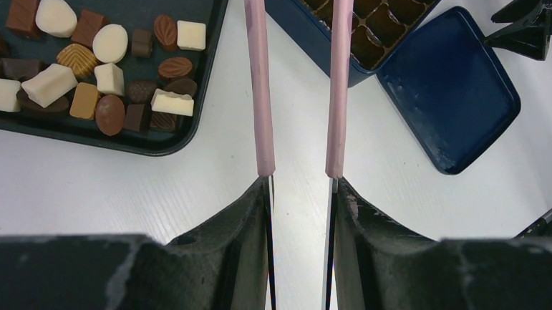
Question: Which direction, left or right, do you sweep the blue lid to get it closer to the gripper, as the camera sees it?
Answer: left

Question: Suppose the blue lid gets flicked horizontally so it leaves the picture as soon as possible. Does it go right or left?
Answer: right

